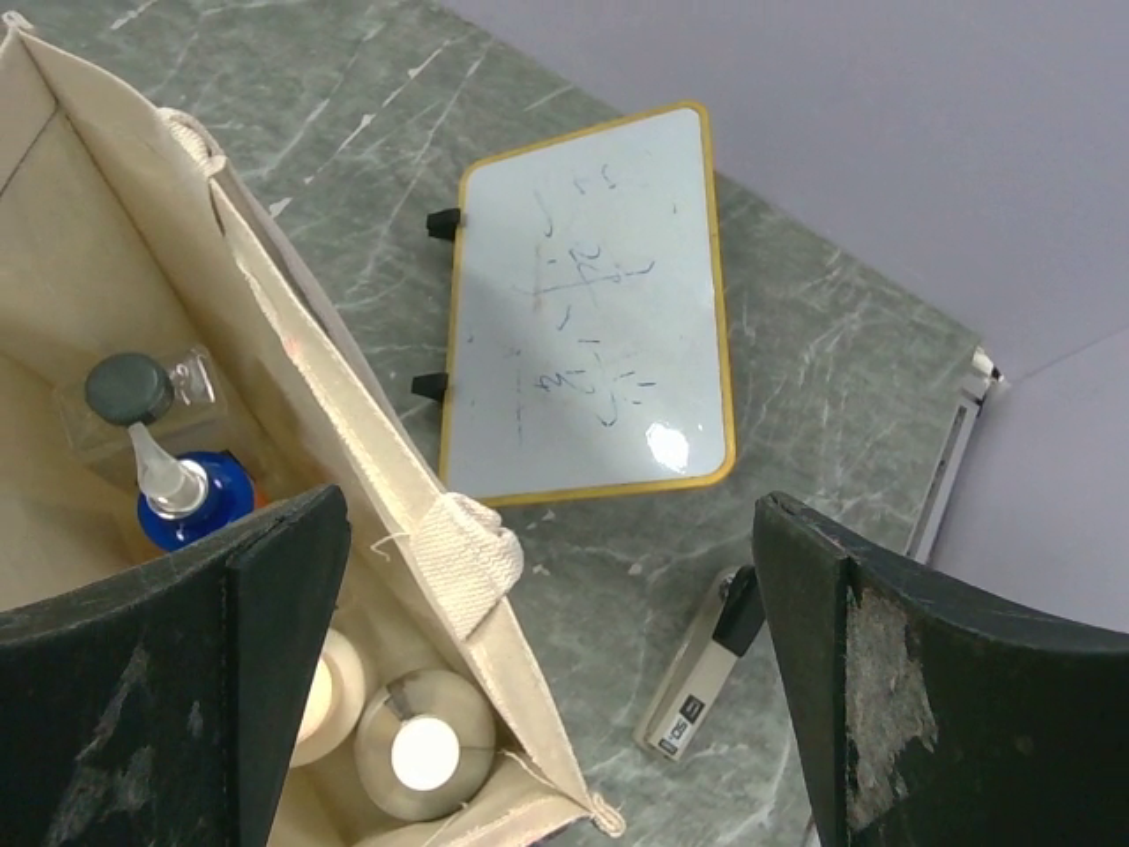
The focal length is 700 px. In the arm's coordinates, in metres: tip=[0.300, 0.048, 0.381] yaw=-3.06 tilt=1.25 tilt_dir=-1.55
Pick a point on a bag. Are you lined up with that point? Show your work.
Bag: at (138, 246)
Spot straight below the gripper: (523, 553)
Gap right in the picture ≈ -0.184 m
Gap up in the picture ≈ 0.162 m
Picture right, in the arm's axes = (cos(yaw), sin(yaw)) = (cos(-3.06), sin(-3.06)) = (-0.997, -0.082)
Picture up, in the arm's axes = (-sin(yaw), cos(yaw)) = (0.082, -0.997)
Move = gap right × picture right + gap up × picture up = -0.184 × (-0.997, -0.082) + 0.162 × (0.082, -0.997) = (0.197, -0.146) m
New position = tip + move = (0.300, 0.048) + (0.197, -0.146) = (0.497, -0.098) m
Length of the move = √(0.197² + (-0.146)²) = 0.245 m
Lined up (within 0.02 m)? 0.245 ≥ 0.02, so no
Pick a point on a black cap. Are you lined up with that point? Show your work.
Black cap: at (131, 389)
Spot straight below the gripper: (523, 553)
Gap right in the picture ≈ -0.176 m
Gap up in the picture ≈ 0.091 m
Picture right, in the arm's axes = (cos(yaw), sin(yaw)) = (cos(-3.06), sin(-3.06)) = (-0.997, -0.082)
Picture up, in the arm's axes = (-sin(yaw), cos(yaw)) = (0.082, -0.997)
Move = gap right × picture right + gap up × picture up = -0.176 × (-0.997, -0.082) + 0.091 × (0.082, -0.997) = (0.183, -0.076) m
New position = tip + move = (0.300, 0.048) + (0.183, -0.076) = (0.483, -0.028) m
Length of the move = √(0.183² + (-0.076)²) = 0.198 m
Lined up (within 0.02 m)? 0.198 ≥ 0.02, so no
